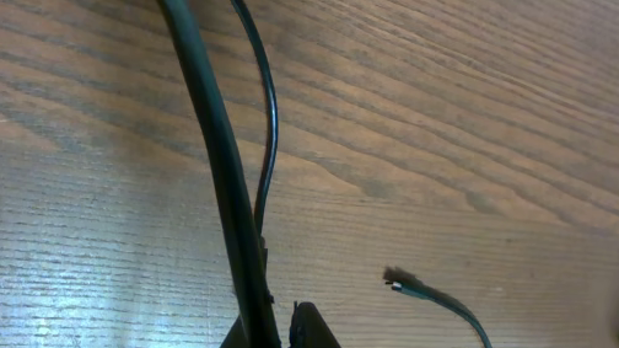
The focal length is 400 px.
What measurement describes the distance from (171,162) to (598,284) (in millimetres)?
353

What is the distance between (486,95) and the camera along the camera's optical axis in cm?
26.9

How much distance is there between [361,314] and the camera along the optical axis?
0.248 meters

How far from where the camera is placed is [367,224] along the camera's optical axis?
9.56 inches

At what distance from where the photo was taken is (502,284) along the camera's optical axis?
296 millimetres

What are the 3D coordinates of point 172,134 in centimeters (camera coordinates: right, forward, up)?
(-6.7, 19.1, 1.9)

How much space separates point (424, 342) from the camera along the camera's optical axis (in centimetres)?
27.2

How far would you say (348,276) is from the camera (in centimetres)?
24.1

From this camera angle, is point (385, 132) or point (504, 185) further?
point (504, 185)

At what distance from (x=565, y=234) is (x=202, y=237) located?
0.907 ft

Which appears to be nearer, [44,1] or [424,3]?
[44,1]

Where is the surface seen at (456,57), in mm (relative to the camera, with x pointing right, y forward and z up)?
(90, 256, 72)

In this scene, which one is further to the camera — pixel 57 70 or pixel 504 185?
pixel 504 185

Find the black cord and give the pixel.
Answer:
[216, 135]

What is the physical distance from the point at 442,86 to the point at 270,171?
122 mm

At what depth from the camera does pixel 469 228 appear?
27.6 cm

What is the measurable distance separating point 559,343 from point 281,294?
25.0cm

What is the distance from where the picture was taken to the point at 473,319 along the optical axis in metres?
0.287
